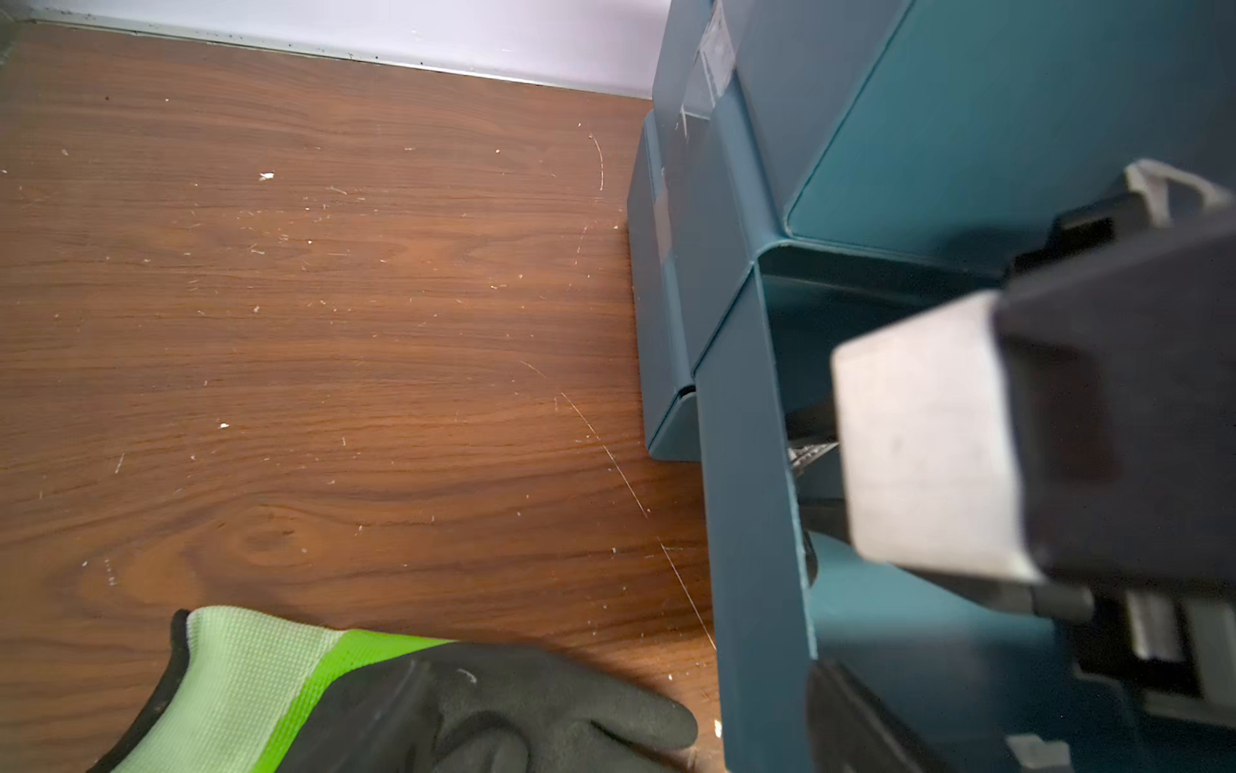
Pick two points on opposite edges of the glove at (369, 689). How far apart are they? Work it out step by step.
Physical size ~ 19.6 cm
Edge pixels: (156, 689), (643, 689)
Apparent size = 643 - 156 = 487 px
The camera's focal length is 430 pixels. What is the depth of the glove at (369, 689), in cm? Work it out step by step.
Distance = focal length * physical size / apparent size = 430 * 19.6 / 487 = 17.3 cm
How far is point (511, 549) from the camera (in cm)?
22.2
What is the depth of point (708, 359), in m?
0.159
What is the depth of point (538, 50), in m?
0.402
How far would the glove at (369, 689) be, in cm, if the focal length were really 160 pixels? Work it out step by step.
Distance = focal length * physical size / apparent size = 160 * 19.6 / 487 = 6.4 cm
